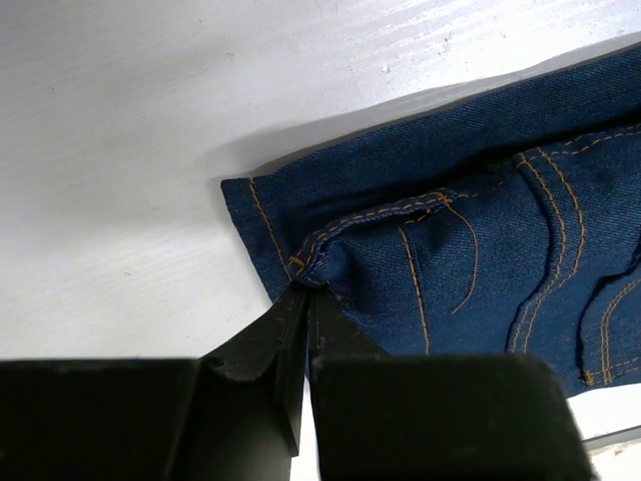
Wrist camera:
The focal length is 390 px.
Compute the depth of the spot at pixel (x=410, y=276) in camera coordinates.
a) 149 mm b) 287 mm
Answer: a)
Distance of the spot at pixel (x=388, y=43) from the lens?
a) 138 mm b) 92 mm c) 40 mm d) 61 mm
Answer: a)
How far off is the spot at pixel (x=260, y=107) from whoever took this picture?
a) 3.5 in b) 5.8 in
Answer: b)
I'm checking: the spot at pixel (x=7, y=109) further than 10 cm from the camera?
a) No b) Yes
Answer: b)
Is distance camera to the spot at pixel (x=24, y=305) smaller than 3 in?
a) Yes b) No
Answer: b)
